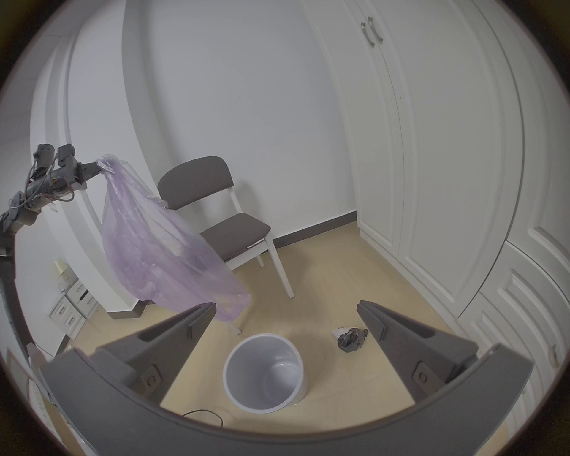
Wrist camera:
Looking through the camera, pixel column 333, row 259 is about 946 millimeters away.
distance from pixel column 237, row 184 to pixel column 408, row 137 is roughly 945 millimeters
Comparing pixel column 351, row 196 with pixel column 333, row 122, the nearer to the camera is pixel column 333, row 122.
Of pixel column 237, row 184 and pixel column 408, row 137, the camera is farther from pixel column 237, row 184.
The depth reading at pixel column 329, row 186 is 1089 millimeters.
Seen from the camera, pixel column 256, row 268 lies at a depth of 1089 millimeters.
